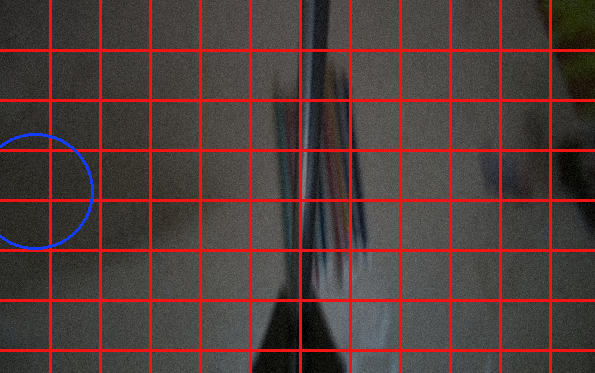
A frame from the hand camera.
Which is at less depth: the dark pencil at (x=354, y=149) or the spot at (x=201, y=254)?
spot at (x=201, y=254)
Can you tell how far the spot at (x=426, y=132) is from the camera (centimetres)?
24.5
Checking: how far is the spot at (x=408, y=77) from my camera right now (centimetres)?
24.5
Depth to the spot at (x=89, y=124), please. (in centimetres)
13.9
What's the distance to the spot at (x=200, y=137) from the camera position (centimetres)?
16.1
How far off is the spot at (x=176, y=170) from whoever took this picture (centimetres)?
15.3
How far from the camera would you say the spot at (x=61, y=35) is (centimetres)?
13.9
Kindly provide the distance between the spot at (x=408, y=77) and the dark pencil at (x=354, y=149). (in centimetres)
12.0
